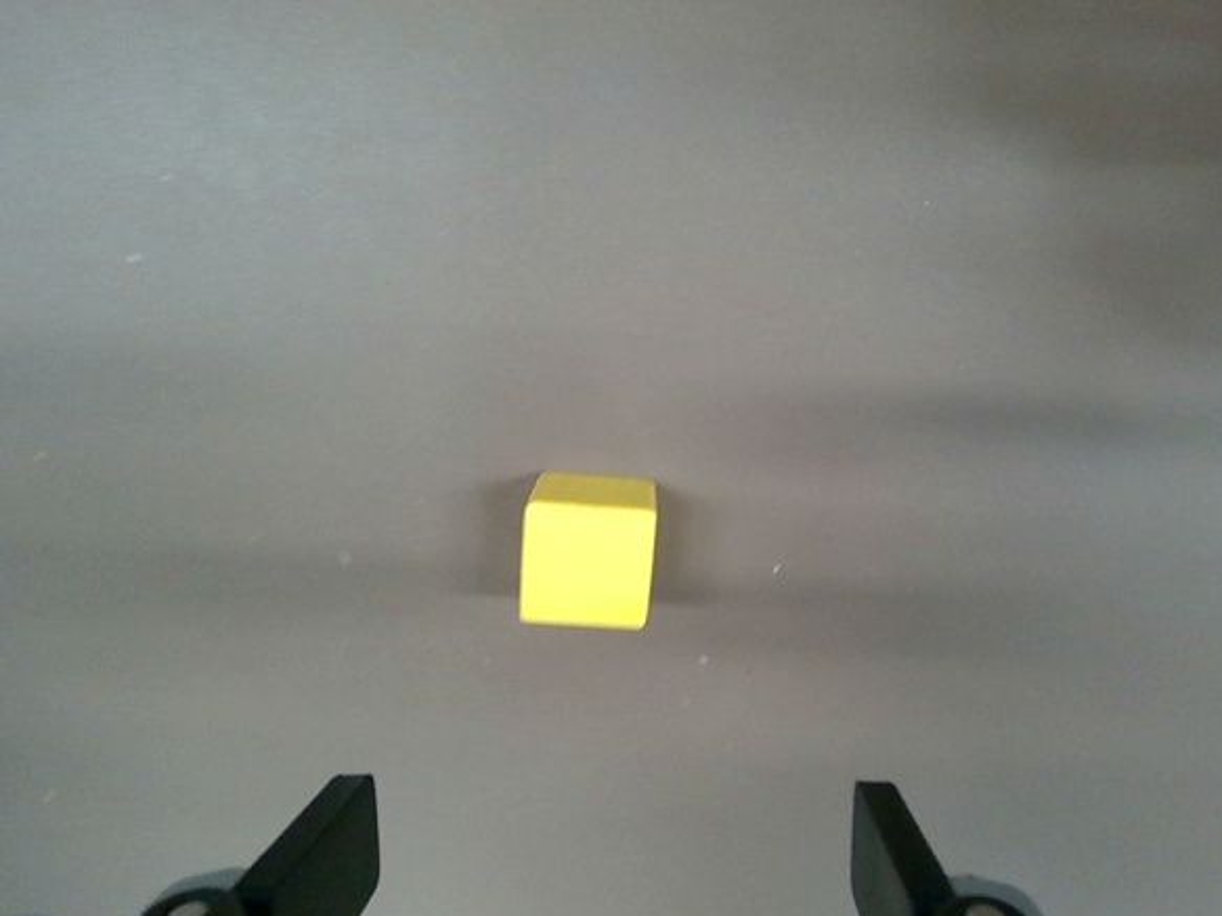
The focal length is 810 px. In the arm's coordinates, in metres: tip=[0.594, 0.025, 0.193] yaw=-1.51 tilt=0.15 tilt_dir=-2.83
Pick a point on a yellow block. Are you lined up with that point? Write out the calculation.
Yellow block: pixel (590, 529)
Spot straight below the gripper: (628, 557)
Offset right in the picture ~ -0.014 m
Offset up in the picture ~ 0.013 m
Picture right, in the arm's axes = (cos(yaw), sin(yaw)) = (cos(-1.51), sin(-1.51)) = (0.061, -0.998)
Picture up, in the arm's axes = (-sin(yaw), cos(yaw)) = (0.998, 0.061)
Move = offset right * picture right + offset up * picture up = -0.014 * (0.061, -0.998) + 0.013 * (0.998, 0.061) = (0.012, 0.015) m
Goal = tip + move = (0.594, 0.025) + (0.012, 0.015) = (0.606, 0.040) m
Length of the move = sqrt(0.012**2 + 0.015**2) = 0.019 m
Lined up (within 0.02 m)? 0.019 < 0.02, so yes
